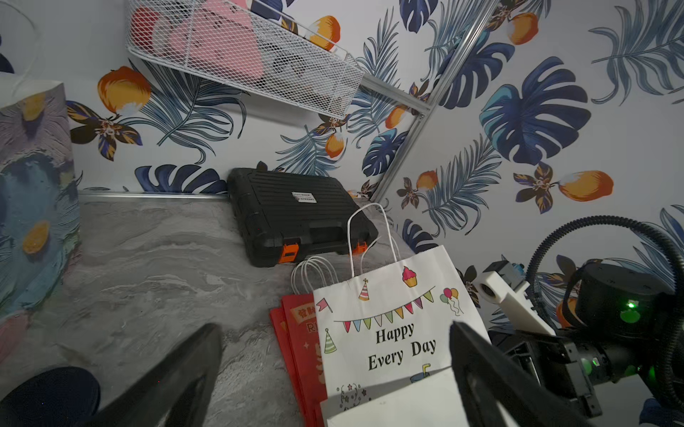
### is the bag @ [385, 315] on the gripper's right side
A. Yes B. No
A

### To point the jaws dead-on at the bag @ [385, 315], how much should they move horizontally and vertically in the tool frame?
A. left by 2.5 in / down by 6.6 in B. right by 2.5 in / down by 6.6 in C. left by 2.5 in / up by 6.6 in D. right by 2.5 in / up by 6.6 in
B

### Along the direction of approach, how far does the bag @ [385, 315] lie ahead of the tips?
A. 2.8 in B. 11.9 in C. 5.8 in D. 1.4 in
C

